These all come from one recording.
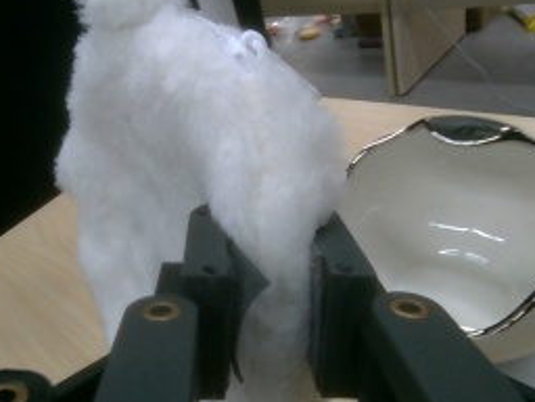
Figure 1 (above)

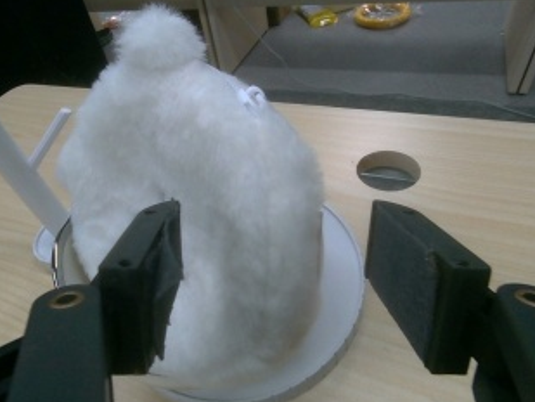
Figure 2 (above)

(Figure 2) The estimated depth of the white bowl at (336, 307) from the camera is 8.8 inches.
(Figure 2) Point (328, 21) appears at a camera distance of 81.1 inches.
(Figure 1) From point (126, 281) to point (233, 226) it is 3.4 inches.
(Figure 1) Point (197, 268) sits 3.0 inches from the camera.
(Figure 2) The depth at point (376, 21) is 75.5 inches.
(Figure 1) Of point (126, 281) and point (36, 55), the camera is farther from point (36, 55).
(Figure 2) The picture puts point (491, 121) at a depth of 13.6 inches.
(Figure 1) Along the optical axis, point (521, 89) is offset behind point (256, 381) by 62.9 inches.
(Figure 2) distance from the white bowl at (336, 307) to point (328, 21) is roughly 83.7 inches
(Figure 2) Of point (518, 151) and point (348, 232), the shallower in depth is point (348, 232).
